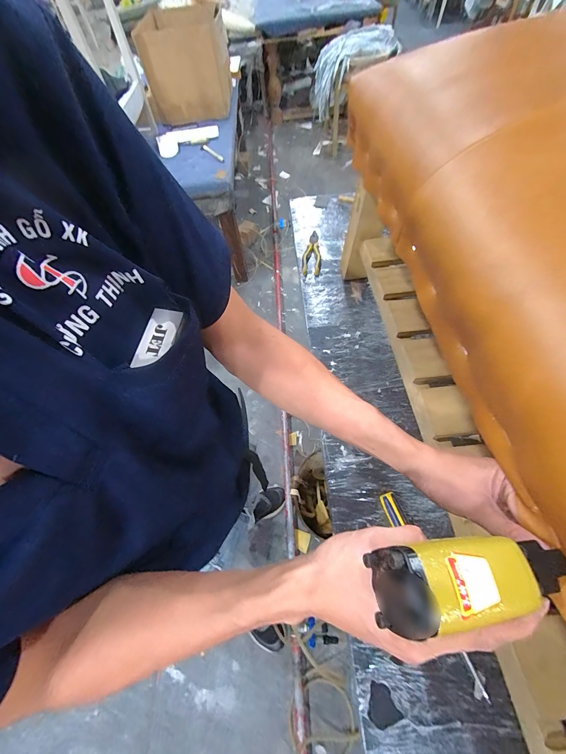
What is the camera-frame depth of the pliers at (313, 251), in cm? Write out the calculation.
Edges: (314, 230), (314, 276)
True span across the line of sight ≈ 14.1 cm
Span in the image = 276 − 230 = 46 px
Focal length ≈ 300 px
Depth = focal length × true span ÷ span in the image = 300 × 14.1 ÷ 46 = 92.0 cm
